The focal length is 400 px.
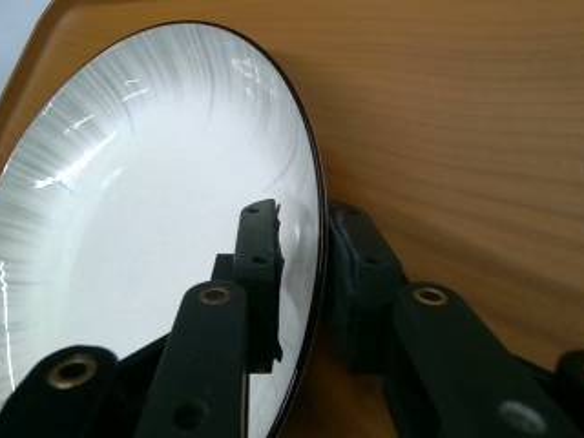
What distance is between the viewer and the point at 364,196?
0.121 meters

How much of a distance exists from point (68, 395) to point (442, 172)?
10.1cm

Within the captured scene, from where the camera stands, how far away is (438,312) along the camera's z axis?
6.6 cm

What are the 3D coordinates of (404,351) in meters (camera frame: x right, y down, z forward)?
(0.018, 0.021, 0.065)

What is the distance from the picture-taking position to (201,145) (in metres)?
0.149

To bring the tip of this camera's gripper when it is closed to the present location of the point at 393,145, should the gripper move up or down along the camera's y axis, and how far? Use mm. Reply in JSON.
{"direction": "up", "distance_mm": 29}

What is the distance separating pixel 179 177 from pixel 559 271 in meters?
0.124

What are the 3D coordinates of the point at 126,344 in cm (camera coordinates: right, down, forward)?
(-6.0, 4.6, 14.1)

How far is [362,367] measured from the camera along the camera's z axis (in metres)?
0.078

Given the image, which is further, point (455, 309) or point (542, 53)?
point (542, 53)

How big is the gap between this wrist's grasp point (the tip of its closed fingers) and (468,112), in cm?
6.0

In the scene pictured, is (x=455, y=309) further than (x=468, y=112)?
No

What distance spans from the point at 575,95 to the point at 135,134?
0.507 ft

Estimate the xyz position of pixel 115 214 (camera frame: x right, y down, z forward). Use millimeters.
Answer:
(-77, -2, 169)

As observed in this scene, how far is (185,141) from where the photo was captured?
156 millimetres

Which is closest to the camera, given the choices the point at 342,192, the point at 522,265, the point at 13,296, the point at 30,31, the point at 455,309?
the point at 455,309

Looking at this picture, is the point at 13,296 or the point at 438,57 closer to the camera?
the point at 438,57

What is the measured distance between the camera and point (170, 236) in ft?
0.483

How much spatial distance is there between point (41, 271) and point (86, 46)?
148 millimetres

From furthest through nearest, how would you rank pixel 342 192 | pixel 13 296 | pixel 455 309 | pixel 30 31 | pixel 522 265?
pixel 30 31, pixel 13 296, pixel 342 192, pixel 522 265, pixel 455 309

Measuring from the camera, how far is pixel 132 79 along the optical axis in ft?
0.531

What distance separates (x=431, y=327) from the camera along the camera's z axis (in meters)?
0.062

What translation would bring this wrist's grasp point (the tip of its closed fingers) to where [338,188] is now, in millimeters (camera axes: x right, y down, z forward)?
(13, -16, 11)

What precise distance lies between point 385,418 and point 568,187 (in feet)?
0.230

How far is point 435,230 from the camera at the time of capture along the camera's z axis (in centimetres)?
10.8

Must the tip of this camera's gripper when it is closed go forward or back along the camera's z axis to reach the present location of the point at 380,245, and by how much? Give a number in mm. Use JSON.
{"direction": "back", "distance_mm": 32}
